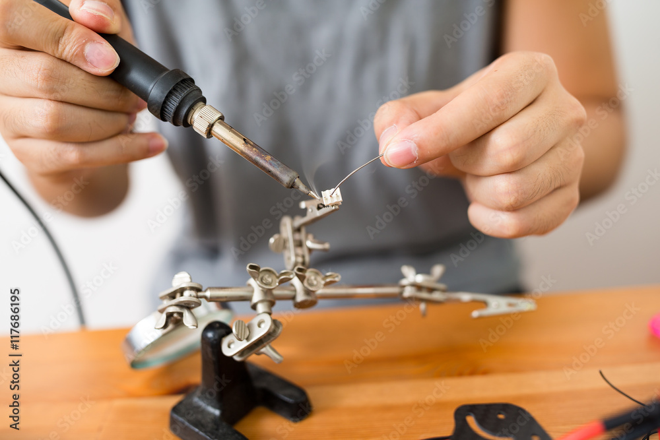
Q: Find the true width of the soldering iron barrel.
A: Maybe 0.007 m.
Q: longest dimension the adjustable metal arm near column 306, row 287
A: 0.169 m end to end.
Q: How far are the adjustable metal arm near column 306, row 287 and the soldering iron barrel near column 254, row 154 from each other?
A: approx 0.066 m
